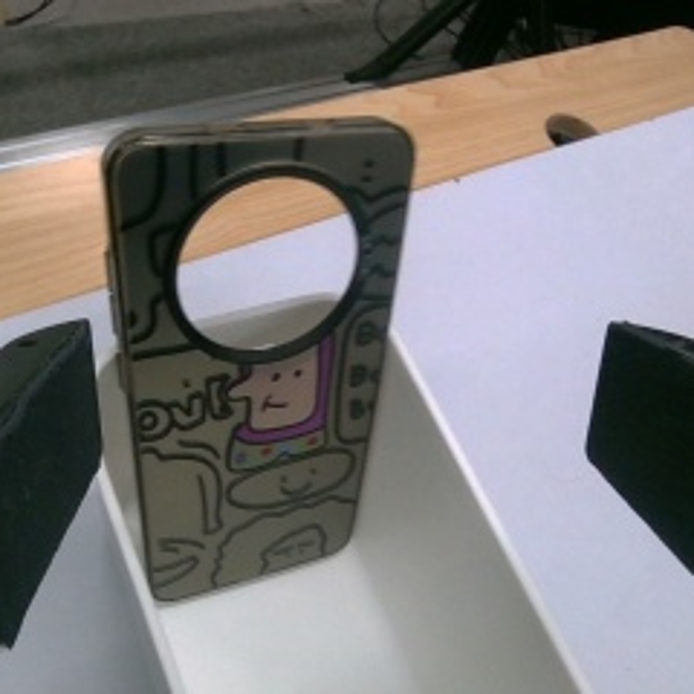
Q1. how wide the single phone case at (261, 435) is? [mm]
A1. 80 mm

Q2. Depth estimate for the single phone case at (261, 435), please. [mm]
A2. 194 mm

